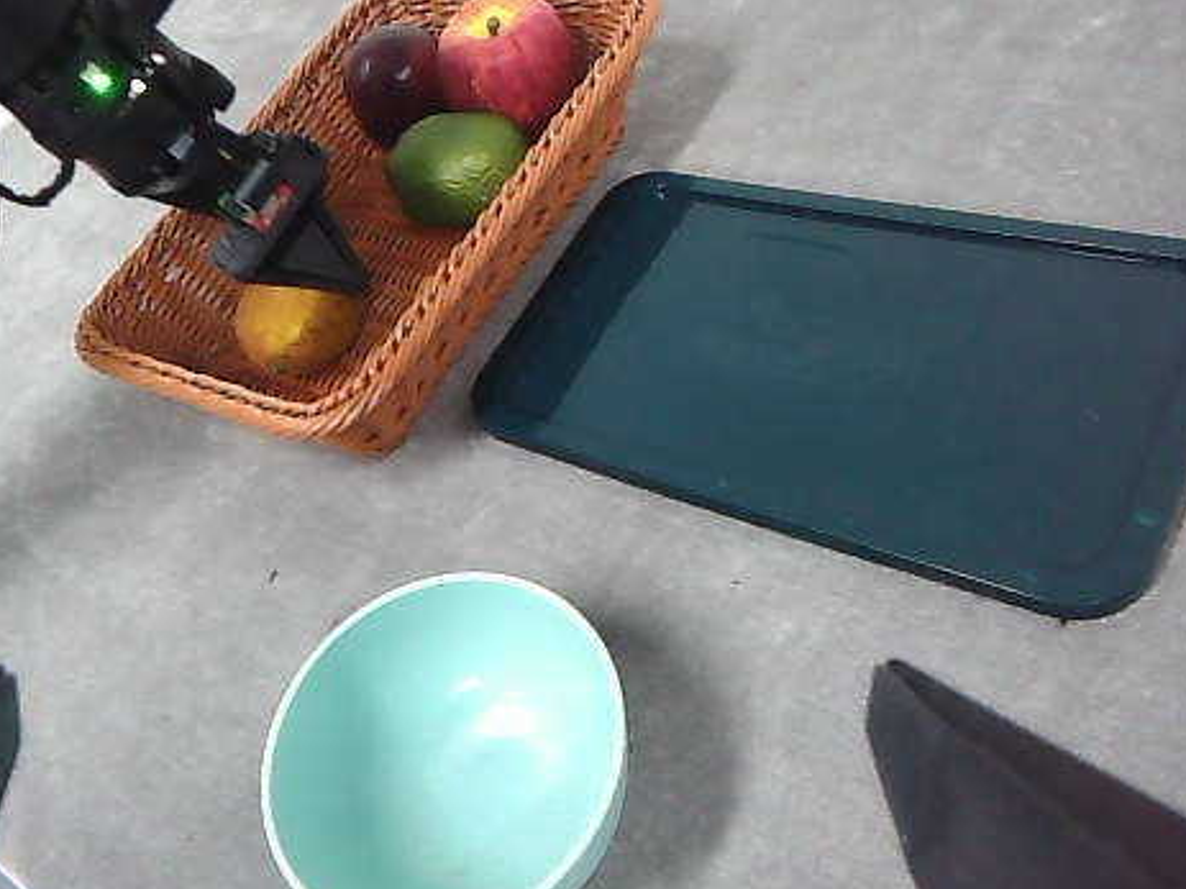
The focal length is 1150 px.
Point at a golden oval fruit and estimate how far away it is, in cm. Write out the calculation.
Pixel: (298, 324)
Edge pixels: (233, 327), (355, 338)
Span in the image = √((355 − 233)² + (338 − 327)²) = 122 px
Physical span ≈ 5.8 cm
Depth = focal length × physical span / span in the image = 1150 × 5.8 / 122 = 54.7 cm
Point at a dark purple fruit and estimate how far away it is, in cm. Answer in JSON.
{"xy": [393, 75], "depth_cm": 58.9}
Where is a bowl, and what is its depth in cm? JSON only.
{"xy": [446, 762], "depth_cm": 40.3}
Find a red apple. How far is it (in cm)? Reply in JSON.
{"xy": [505, 55], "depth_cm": 54.9}
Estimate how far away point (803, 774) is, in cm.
36.7
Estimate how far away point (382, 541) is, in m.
0.488
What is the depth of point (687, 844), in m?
0.367
